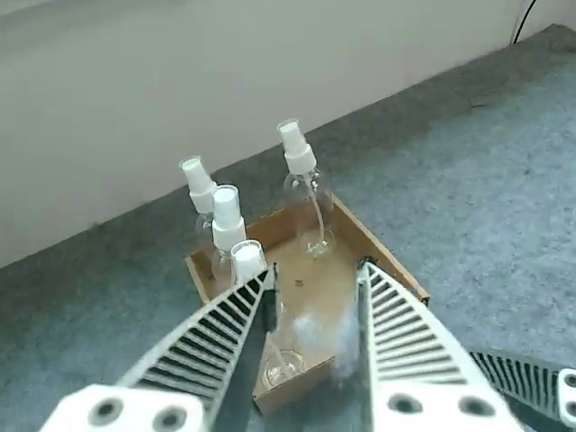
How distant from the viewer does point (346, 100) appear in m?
0.55

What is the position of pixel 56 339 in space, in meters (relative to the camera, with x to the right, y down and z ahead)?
(-0.215, 0.116, 0.379)

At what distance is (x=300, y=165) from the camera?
32.1 cm

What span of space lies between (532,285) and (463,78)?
35.2cm

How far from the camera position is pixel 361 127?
0.54 metres

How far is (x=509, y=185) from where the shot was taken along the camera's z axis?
1.384ft

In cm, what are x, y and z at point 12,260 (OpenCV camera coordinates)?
(-31.1, 5.1, 45.9)

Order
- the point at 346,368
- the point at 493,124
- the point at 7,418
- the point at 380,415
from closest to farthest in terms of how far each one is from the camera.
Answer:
1. the point at 380,415
2. the point at 346,368
3. the point at 7,418
4. the point at 493,124

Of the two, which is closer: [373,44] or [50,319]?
[50,319]

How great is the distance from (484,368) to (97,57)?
404 millimetres

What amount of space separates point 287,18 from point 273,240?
0.812ft

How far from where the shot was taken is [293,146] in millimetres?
312

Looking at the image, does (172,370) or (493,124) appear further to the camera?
(493,124)

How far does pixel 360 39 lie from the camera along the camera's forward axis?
50.8 cm

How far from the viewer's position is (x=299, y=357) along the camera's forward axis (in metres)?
0.33

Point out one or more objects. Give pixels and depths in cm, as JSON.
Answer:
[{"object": "box", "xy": [383, 250], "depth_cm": 33.8}]

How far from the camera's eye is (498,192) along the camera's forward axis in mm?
418
